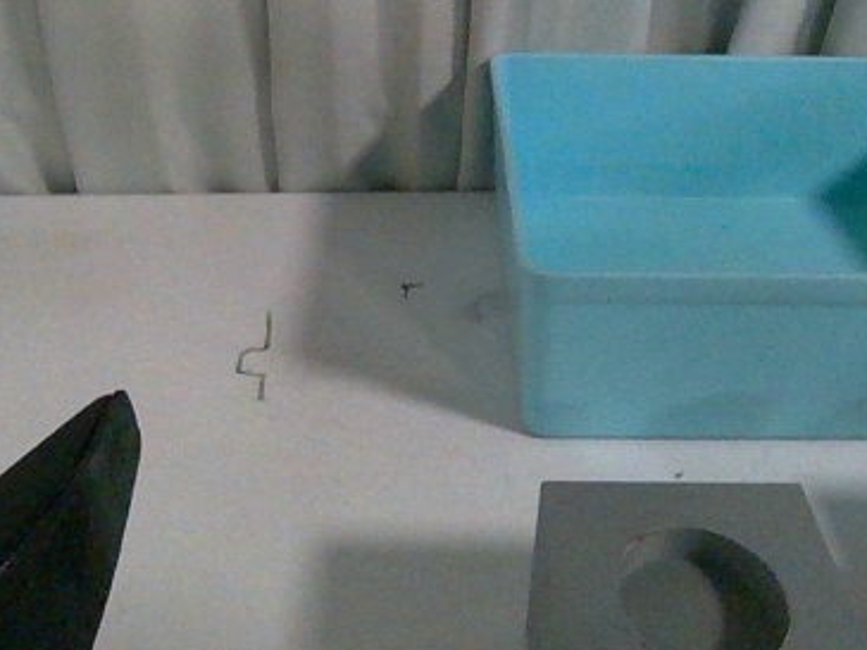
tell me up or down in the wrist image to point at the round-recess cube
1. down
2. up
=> 1.
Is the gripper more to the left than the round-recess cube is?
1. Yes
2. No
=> 1.
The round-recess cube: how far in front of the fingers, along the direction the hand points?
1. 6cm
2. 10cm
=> 2.
